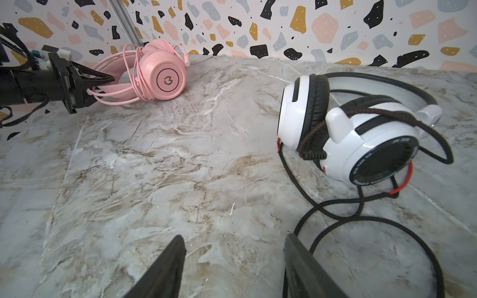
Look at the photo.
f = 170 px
(1) Which way in the image would the white-and-black headphones at pixel (363, 147) need to slide to cover the pink headphones at pixel (159, 65), left or right?
[A] left [B] right
Solution: A
(2) Between the claim that the white-and-black headphones at pixel (363, 147) is further left than the pink headphones at pixel (159, 65) and the claim that the pink headphones at pixel (159, 65) is further left than the white-and-black headphones at pixel (363, 147), which is mistaken, the second claim or the first claim?
[A] the second claim [B] the first claim
Solution: B
